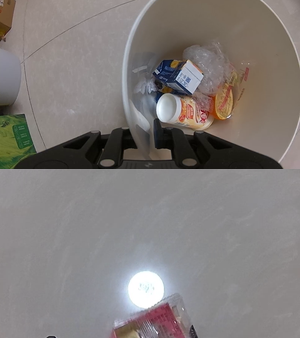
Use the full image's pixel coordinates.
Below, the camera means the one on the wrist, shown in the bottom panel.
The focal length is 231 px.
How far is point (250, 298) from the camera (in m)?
0.144
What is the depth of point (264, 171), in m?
0.164
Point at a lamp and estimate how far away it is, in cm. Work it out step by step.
Position in the image: (146, 289)
Opposite edges: (130, 299), (160, 278)
Span in pixels = √((160 − 130)² + (299 − 278)²) = 37 px
Physical span ≈ 2.5 cm
Distance = focal length × physical span ÷ span in pixels = 231 × 2.5 ÷ 37 = 15.6 cm
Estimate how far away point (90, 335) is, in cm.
15.3
